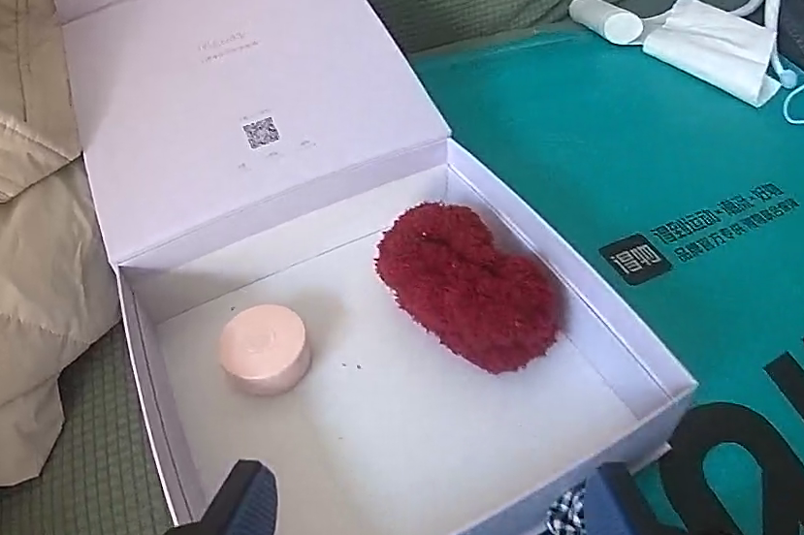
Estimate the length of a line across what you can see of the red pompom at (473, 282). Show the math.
True span ≈ 5.5 cm
Opposite edges: (433, 332), (499, 251)
Span in the image = √((499 - 433)² + (332 - 251)²) = 104 px
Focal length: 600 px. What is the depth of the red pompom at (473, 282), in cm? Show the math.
Depth = focal length × true span / span in the image = 600 × 5.5 / 104 = 31.7 cm
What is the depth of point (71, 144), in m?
0.318
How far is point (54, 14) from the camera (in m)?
0.346
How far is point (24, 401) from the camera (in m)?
0.278
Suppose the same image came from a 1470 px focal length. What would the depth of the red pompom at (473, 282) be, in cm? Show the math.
Depth = focal length × true span / span in the image = 1470 × 5.5 / 104 = 77.7 cm
